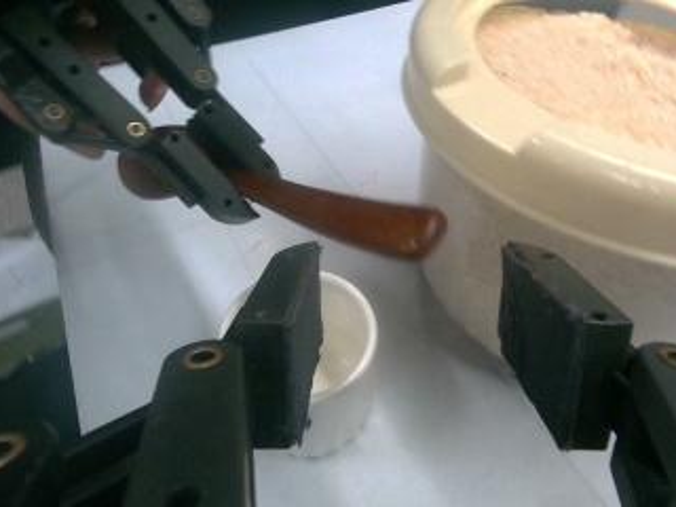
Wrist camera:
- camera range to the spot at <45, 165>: 36.7 cm
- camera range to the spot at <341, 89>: 43.0 cm
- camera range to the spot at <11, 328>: 92.3 cm
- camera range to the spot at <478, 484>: 20.7 cm
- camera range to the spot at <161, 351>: 26.2 cm
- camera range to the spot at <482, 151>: 14.0 cm
